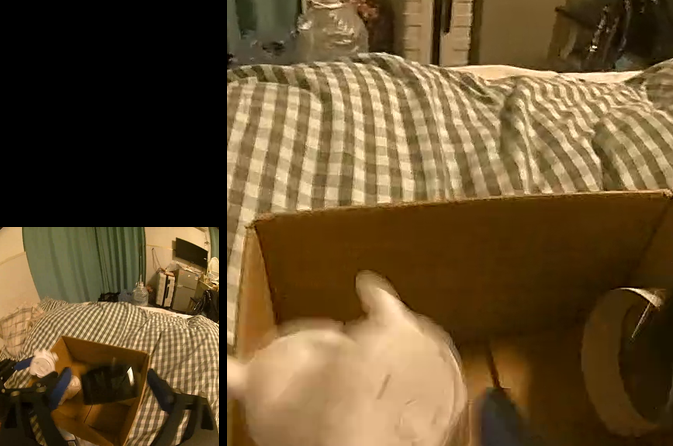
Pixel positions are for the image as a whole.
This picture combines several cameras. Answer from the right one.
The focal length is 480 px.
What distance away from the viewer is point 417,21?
1750 millimetres

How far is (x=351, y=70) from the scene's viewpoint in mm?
418

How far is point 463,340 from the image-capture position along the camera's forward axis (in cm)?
27.1

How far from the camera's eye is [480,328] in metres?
0.268

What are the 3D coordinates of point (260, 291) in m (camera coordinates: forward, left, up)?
(0.177, 0.075, -0.027)

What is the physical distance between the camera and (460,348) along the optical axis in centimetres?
27.3

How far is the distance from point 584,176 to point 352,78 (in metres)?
0.212

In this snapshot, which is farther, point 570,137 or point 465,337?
point 570,137

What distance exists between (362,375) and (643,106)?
41.8cm

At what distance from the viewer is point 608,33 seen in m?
1.304

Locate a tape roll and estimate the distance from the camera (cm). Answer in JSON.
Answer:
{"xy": [619, 363], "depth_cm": 24.1}

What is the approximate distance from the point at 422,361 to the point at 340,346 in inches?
0.66

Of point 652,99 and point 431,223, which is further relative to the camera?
point 652,99

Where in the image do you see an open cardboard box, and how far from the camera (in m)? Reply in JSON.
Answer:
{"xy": [518, 239], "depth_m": 0.226}

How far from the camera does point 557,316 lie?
0.909ft

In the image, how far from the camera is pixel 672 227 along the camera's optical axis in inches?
9.58

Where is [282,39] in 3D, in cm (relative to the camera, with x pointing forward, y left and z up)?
(187.9, 68.8, 81.8)

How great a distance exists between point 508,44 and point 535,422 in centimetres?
191.5

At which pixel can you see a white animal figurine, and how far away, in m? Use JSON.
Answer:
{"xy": [362, 409], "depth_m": 0.082}

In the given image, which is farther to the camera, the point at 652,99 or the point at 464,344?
the point at 652,99
